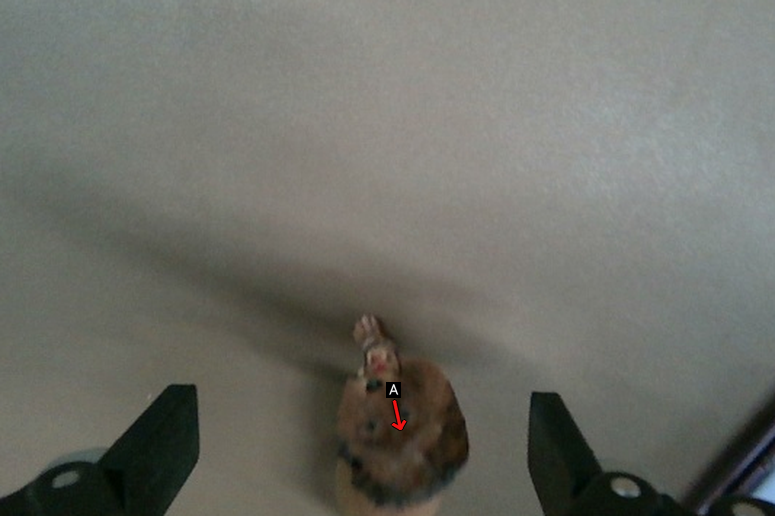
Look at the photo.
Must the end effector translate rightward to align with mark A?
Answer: yep
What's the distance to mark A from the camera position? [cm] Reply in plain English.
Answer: It's roughly 12.8 centimeters from the lens.
